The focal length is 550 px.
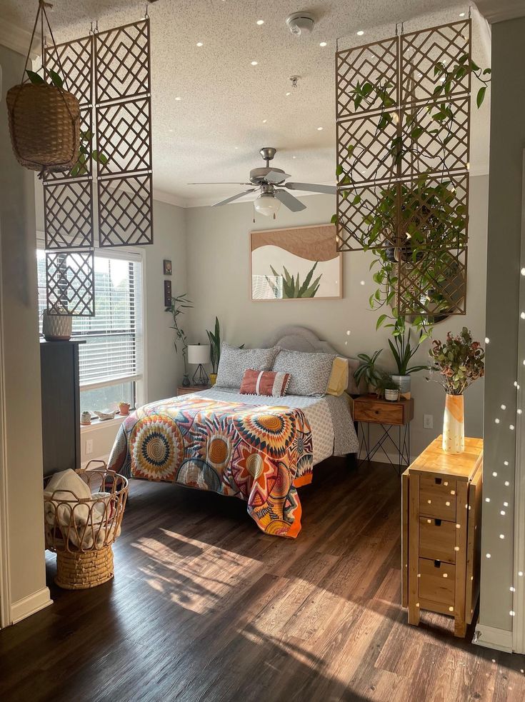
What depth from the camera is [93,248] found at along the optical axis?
100 inches

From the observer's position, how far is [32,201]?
2.66 m

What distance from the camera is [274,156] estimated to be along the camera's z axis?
4621 mm

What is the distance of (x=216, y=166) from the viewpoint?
491 cm

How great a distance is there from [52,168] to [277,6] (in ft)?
3.91

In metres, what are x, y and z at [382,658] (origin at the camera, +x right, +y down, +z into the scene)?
(0.50, 1.27, 2.29)

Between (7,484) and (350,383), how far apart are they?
337 cm

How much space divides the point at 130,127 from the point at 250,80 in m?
1.15

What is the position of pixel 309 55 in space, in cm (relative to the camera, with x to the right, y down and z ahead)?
(24, -152, 284)

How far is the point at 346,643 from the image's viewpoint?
2.41m

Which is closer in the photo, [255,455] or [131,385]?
[255,455]

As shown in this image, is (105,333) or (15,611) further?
(105,333)

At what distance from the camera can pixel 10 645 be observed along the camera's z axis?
240 centimetres

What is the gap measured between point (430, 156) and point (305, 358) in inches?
116

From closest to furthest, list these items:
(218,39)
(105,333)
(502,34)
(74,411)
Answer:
(502,34) < (218,39) < (74,411) < (105,333)

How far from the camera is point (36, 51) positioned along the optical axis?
2.59m

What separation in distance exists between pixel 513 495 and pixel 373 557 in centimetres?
120

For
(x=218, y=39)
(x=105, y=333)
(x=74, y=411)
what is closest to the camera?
(x=218, y=39)

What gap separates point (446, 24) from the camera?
252 centimetres

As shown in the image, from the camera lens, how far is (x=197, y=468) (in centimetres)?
393

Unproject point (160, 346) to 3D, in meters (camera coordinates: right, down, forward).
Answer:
(-1.11, -0.05, 6.04)

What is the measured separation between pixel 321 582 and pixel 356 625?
0.44 meters

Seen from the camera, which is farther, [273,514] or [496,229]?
[273,514]
